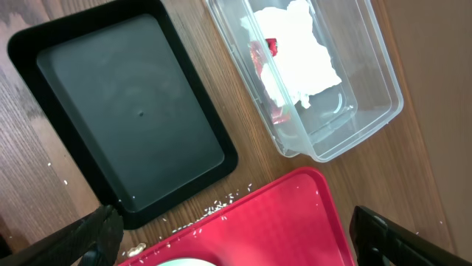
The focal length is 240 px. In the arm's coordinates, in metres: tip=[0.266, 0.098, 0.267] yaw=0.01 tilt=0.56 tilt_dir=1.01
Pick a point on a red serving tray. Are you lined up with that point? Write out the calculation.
Red serving tray: at (279, 229)
Going straight down, the gripper lands at: (175, 156)
Error right in the image ≈ 0.177 m
Error up in the image ≈ -0.131 m
Image right, in the arm's axes = (cos(yaw), sin(yaw)) = (cos(0.01), sin(0.01)) = (1.000, 0.010)
Image up, in the arm's axes = (-sin(yaw), cos(yaw)) = (-0.010, 1.000)
Move = error right × image right + error up × image up = 0.177 × (1.000, 0.010) + (-0.131) × (-0.010, 1.000) = (0.178, -0.129) m
Goal = tip + move = (0.266, 0.098) + (0.178, -0.129) = (0.444, -0.031) m
Distance to move = √(0.178² + (-0.129)²) = 0.220 m
Lined up (within 0.02 m)? 0.220 ≥ 0.02, so no
